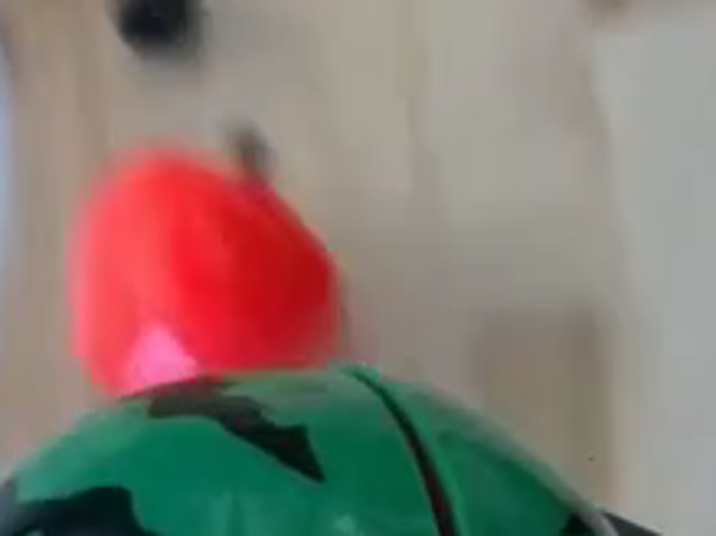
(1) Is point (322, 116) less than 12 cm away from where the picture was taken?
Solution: No.
